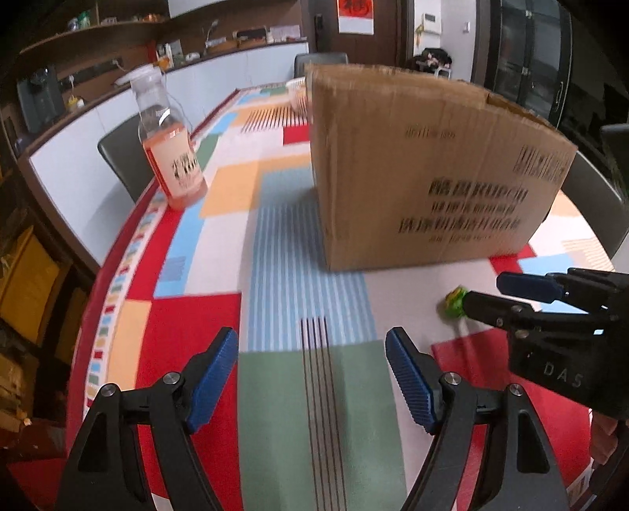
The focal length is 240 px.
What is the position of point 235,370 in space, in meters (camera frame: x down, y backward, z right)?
(0.078, -0.165, -0.057)

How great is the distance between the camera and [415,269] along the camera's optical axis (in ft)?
0.689

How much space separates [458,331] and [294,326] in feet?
0.448

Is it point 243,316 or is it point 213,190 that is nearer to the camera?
point 243,316

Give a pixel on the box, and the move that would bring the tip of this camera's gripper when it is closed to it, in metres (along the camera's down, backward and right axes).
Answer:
(424, 172), offset (-0.093, 0.002, 0.069)

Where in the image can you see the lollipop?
(455, 304)

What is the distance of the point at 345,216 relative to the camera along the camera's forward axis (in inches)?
6.15

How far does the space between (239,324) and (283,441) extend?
99 millimetres

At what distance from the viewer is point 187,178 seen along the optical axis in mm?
268

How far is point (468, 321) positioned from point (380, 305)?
0.268ft

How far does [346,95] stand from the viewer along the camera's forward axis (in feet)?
0.306

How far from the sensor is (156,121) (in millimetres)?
201

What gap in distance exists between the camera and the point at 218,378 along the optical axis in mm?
89

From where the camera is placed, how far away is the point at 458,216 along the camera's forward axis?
158 millimetres

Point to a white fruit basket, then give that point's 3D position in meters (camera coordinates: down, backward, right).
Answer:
[297,94], at (-0.385, -0.439, -0.032)

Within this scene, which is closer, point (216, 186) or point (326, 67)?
point (326, 67)

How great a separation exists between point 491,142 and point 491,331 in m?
0.155

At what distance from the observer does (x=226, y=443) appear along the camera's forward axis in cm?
13.0

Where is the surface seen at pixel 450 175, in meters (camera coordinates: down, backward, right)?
(-0.059, -0.129, 0.089)

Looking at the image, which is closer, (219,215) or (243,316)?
(243,316)
